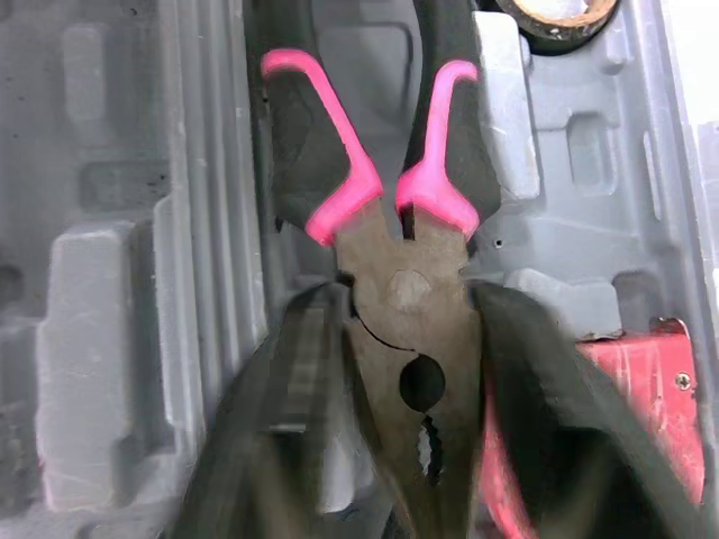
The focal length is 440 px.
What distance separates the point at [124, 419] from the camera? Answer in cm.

Estimated at 10.3 cm.

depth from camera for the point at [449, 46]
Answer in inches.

About 3.9 in.

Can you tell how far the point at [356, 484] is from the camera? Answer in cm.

Looks like 10.8 cm.

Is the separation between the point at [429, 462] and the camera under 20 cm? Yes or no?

yes

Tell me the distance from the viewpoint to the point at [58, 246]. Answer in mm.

I'd say 105 mm.

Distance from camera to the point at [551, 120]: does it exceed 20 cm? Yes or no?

no

